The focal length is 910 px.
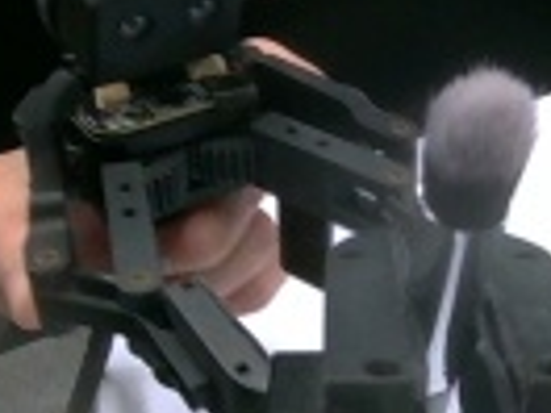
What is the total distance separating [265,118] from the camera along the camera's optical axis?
25.4 centimetres

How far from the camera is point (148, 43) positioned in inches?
9.54

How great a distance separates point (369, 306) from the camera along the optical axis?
8.8 cm

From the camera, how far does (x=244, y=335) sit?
181 millimetres

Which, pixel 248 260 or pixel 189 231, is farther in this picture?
pixel 248 260

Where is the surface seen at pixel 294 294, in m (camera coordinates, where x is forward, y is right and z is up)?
(0.439, 0.010, -0.043)

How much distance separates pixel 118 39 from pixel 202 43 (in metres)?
0.025

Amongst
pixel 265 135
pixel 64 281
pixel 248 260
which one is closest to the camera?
pixel 64 281

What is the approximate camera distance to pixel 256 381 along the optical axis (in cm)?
17.2

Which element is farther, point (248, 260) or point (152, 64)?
point (248, 260)

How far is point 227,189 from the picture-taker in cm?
25.6

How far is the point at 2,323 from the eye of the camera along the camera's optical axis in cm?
42.2

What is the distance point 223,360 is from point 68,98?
0.104 m

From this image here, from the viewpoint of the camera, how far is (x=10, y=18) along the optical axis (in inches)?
46.46

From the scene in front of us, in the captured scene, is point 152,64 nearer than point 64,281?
No

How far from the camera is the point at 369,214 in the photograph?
8.95 inches

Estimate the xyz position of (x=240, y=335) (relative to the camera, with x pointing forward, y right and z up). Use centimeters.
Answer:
(18.1, -0.7, -2.6)

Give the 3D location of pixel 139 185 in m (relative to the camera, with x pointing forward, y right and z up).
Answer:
(0.227, -0.033, 0.005)

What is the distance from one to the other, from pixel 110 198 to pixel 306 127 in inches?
2.27

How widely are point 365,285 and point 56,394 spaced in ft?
5.395

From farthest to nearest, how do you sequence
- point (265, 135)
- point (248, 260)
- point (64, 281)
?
point (248, 260) → point (265, 135) → point (64, 281)
